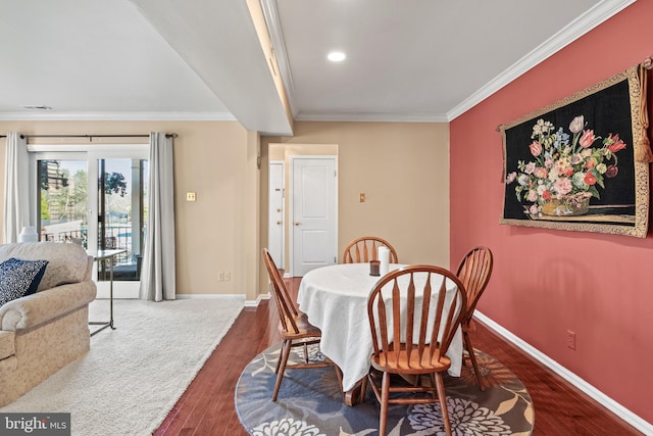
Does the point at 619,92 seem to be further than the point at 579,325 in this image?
No

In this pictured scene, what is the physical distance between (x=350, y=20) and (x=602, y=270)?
7.56ft

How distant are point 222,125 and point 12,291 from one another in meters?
2.82

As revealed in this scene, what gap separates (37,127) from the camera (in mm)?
4277

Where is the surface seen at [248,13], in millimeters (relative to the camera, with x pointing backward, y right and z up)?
(-1673, -397, 1038)

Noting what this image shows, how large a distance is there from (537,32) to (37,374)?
420cm

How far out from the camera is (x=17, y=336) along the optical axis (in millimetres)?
2092

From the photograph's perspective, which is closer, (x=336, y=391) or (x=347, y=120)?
(x=336, y=391)

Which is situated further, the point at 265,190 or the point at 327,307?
the point at 265,190

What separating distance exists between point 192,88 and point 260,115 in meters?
0.76

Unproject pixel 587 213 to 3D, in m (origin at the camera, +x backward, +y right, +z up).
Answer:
(-2.15, 1.70, 0.03)

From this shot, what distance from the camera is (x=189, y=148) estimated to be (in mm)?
4336

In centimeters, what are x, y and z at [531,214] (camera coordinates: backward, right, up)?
(-270, 168, 3)

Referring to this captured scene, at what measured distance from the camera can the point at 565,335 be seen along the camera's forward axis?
2379 mm

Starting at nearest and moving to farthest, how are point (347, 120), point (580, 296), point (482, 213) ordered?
point (580, 296) < point (482, 213) < point (347, 120)

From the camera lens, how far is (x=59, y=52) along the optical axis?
2.66 meters

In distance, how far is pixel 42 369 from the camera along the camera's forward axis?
2273 millimetres

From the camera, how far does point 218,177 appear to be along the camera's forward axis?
435cm

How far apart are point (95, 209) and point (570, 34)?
524 cm

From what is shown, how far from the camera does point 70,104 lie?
3.92 metres

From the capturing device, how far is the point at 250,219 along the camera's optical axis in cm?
419

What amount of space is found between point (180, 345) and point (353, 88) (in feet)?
9.82

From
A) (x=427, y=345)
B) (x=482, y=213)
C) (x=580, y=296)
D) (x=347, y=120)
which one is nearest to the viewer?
(x=427, y=345)
